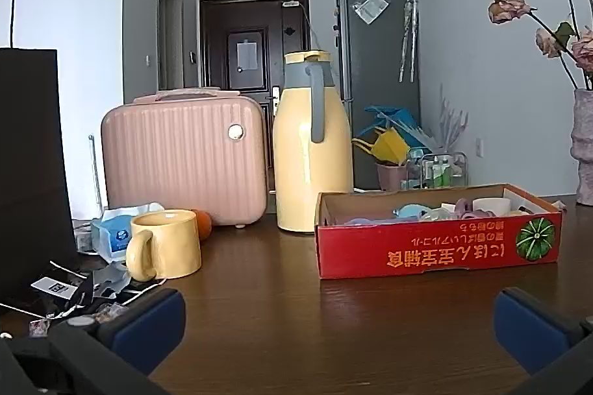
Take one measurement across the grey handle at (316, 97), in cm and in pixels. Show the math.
Real size ~ 12.8 cm
Endpoints: (314, 63), (320, 142)
Size in pixels = sqrt((320 - 314)**2 + (142 - 63)**2) = 79 px
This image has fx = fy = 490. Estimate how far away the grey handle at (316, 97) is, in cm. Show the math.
Distance = focal length * real size / size in pixels = 490 * 12.8 / 79 = 79.4 cm
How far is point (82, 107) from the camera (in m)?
2.813
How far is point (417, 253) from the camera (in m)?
0.599
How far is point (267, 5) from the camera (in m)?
4.993
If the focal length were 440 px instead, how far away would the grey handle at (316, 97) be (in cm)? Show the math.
Distance = focal length * real size / size in pixels = 440 * 12.8 / 79 = 71.3 cm
